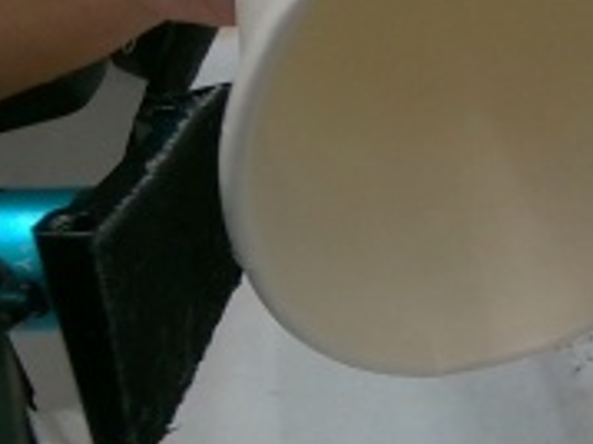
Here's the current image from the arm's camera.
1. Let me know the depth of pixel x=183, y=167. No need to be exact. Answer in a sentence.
From the viewpoint of this photo, pixel x=183, y=167 is 9 cm away.
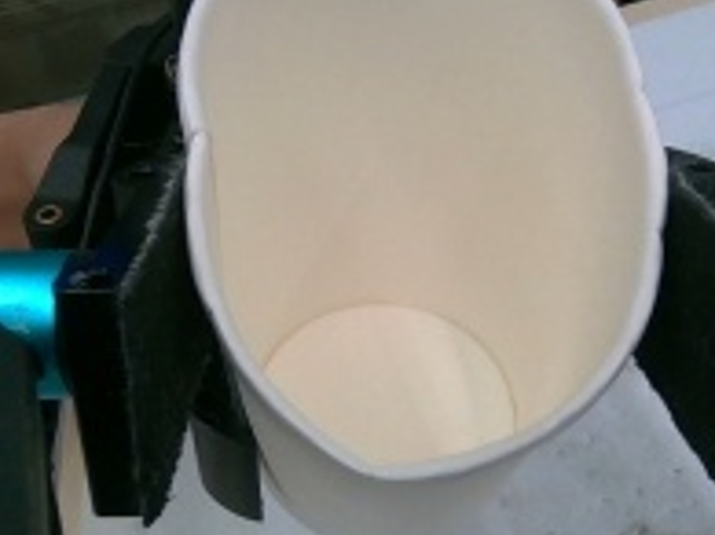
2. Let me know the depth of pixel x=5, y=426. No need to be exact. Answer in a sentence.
From the viewpoint of this photo, pixel x=5, y=426 is 6 cm away.
